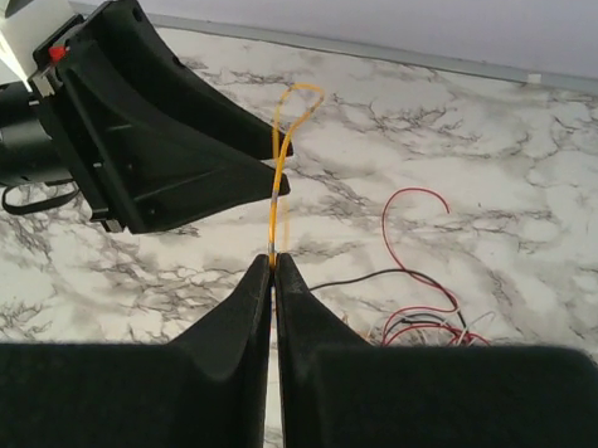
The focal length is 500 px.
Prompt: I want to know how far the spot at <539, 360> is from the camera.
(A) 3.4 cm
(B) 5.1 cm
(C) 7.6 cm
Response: (A)

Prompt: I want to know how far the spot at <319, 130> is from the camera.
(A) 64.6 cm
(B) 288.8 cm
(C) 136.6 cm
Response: (A)

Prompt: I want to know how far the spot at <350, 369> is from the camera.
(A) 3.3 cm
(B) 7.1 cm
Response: (A)

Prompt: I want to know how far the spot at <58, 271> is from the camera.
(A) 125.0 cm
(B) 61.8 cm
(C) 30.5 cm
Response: (B)

